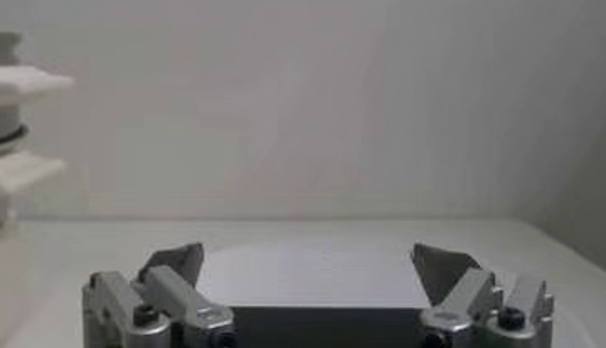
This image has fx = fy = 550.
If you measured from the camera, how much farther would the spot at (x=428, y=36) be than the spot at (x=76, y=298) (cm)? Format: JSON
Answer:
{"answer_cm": 19.9}
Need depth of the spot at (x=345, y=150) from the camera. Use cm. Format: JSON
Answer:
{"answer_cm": 70.1}
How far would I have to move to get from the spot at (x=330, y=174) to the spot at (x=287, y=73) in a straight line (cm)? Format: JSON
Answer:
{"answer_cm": 14.0}
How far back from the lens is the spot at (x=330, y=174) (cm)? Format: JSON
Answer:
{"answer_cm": 70.6}
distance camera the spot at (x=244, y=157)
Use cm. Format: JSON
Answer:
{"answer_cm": 69.0}
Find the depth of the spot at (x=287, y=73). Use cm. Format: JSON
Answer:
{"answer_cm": 67.0}
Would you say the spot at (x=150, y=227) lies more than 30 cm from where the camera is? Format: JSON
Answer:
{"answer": true}
